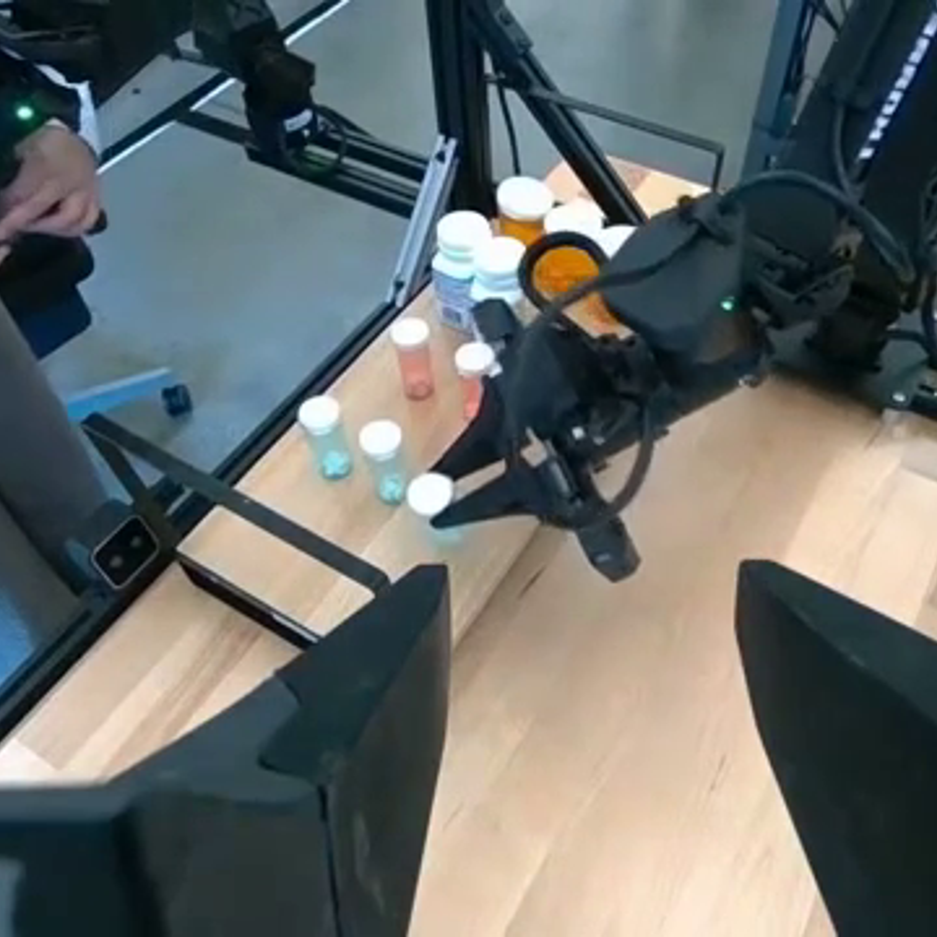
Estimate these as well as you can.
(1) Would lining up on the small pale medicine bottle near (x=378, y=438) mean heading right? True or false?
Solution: false
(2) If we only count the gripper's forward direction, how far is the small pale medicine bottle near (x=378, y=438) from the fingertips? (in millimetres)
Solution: 409 millimetres
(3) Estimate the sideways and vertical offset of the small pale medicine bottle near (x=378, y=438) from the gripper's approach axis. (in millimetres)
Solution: 103 millimetres to the left, 116 millimetres down
